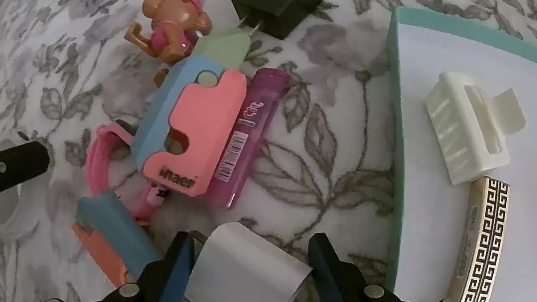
Q: which one closer to camera, the white charger block at [244, 281] or the purple tube at [269, 84]?
A: The white charger block.
